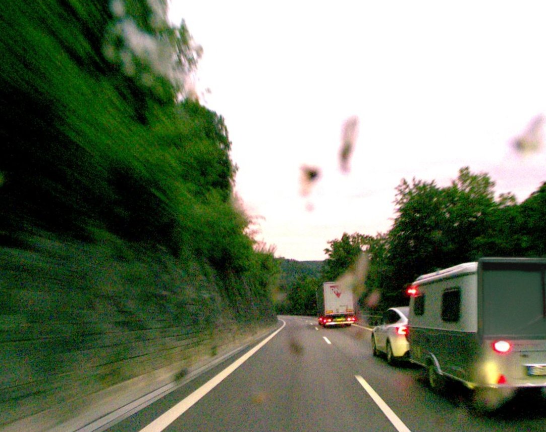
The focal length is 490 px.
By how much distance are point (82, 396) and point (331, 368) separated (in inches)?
272

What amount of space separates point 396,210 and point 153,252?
186 feet

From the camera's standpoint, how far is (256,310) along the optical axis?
4089cm

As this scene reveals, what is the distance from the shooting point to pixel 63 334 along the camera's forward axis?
7833mm

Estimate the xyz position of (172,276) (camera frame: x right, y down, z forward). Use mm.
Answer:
(-3332, 2037, 16587)

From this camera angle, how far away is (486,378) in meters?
5.88

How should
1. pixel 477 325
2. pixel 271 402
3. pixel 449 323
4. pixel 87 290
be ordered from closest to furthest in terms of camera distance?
pixel 477 325 < pixel 449 323 < pixel 271 402 < pixel 87 290

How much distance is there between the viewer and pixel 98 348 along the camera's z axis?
8811 mm

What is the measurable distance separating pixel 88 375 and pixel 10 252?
89.8 inches

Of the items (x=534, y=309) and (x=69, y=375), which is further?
(x=69, y=375)

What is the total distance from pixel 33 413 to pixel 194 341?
32.1 feet

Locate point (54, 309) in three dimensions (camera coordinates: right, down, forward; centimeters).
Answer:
(-350, 151, 796)

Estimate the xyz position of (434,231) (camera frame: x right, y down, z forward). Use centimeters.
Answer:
(2344, 219, 7045)

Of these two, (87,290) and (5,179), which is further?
(87,290)

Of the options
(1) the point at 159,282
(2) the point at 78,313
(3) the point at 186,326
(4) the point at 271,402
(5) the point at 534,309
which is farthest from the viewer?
(3) the point at 186,326

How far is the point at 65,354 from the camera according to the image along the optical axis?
7.60 m

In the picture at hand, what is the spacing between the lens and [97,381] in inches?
321

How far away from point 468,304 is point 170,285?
10.9 m

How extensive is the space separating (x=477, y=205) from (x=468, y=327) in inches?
2332

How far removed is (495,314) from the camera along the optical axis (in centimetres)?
581

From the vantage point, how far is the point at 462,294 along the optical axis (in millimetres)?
7071

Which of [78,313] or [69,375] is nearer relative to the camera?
[69,375]

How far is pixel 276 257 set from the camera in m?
60.2
